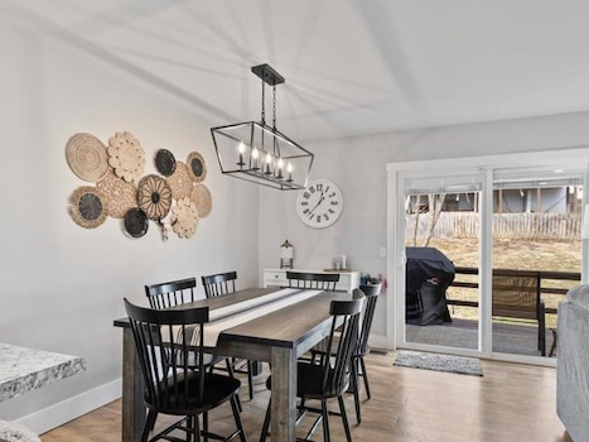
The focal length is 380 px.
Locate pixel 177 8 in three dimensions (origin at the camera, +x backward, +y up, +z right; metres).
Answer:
(-2.14, 1.16, -0.64)

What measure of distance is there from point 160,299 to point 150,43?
186cm

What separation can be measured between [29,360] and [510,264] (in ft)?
13.8

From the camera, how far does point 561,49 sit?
8.34ft

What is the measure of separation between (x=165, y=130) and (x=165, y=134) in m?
0.03

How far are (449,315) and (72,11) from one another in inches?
168

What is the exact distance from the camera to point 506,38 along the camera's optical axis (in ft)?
7.93

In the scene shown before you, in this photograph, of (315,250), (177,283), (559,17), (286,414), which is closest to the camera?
(286,414)

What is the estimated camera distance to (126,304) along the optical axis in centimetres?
178

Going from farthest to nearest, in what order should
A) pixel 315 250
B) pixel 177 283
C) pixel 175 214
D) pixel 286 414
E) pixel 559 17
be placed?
pixel 315 250 > pixel 175 214 > pixel 177 283 > pixel 559 17 > pixel 286 414

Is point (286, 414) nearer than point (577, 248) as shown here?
Yes

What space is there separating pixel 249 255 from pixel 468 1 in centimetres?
348

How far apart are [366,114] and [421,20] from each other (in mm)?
1594

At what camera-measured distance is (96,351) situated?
281 centimetres

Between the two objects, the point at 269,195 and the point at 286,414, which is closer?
the point at 286,414

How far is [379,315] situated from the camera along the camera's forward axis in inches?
173

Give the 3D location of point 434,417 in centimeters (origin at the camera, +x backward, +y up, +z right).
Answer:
(-266, -139, 99)

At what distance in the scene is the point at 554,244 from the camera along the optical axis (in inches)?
151

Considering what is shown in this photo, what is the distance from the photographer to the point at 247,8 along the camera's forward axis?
2127 mm

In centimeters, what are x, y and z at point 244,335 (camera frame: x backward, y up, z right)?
(-188, -57, -25)

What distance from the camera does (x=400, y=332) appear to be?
14.2ft

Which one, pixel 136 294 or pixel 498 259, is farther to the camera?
pixel 498 259

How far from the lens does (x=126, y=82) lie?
3.07m
